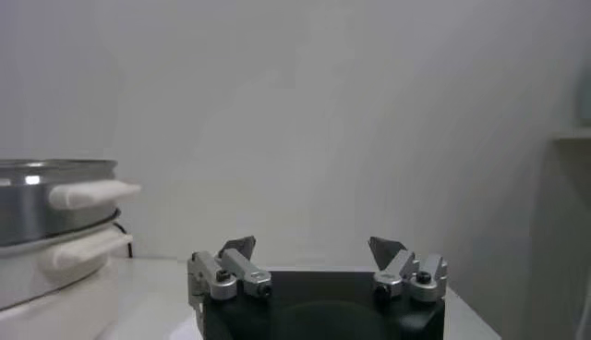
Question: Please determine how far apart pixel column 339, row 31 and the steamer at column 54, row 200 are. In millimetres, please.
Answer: 546 mm

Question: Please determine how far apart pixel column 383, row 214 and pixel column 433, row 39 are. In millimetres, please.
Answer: 368 mm

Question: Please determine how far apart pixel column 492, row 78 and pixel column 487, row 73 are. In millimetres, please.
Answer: 15 mm

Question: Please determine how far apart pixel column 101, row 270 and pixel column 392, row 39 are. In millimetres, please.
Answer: 629 mm

